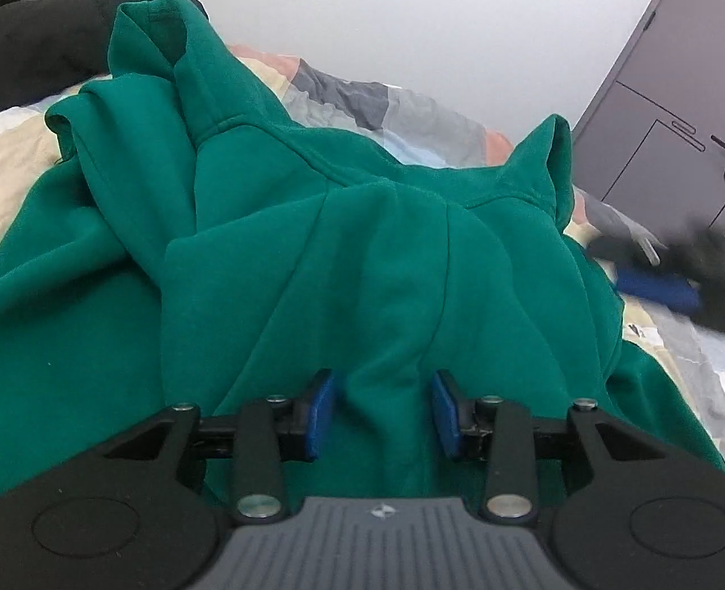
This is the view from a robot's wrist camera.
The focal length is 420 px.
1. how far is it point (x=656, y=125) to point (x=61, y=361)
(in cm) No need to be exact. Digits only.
179
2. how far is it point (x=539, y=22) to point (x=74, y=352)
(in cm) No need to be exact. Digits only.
182
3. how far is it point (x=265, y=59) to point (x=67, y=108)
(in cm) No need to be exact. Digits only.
44
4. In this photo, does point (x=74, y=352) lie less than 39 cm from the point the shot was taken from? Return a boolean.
True
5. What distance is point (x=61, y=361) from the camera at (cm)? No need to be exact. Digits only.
15
